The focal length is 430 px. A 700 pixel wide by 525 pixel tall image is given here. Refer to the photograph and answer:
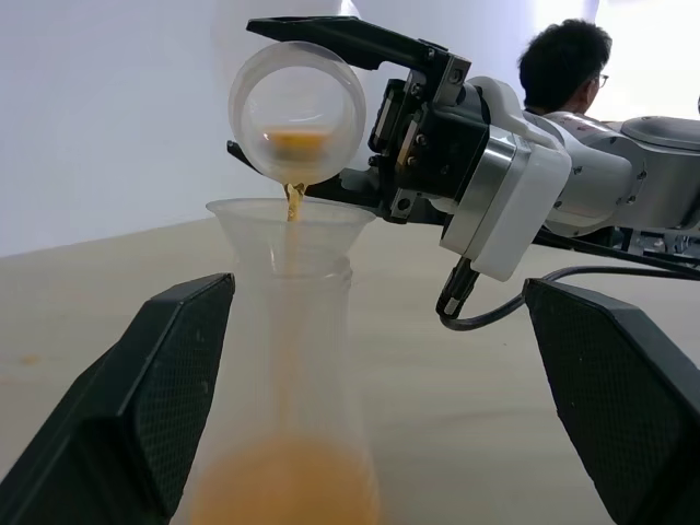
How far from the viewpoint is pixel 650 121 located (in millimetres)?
234

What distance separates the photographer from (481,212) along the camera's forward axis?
0.167 m

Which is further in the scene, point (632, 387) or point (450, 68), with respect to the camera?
point (450, 68)

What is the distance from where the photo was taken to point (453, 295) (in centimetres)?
19.6

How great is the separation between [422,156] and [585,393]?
0.114m

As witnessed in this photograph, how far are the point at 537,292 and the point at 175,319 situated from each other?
0.255 feet

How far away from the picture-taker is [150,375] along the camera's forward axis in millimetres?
62

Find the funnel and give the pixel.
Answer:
(290, 225)

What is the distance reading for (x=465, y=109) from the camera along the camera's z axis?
6.80 inches

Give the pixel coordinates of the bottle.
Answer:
(288,361)

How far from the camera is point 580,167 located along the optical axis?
20.4 cm

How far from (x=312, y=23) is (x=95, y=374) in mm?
152

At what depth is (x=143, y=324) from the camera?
6.9cm

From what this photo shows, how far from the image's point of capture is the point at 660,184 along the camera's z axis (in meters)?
0.220

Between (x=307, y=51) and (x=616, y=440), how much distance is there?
155mm

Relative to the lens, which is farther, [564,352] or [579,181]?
[579,181]

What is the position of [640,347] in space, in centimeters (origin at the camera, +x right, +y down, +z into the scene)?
(4.5, 1.3, 6.6)

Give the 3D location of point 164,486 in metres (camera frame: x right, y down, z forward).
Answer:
(-0.028, 0.034, 0.064)
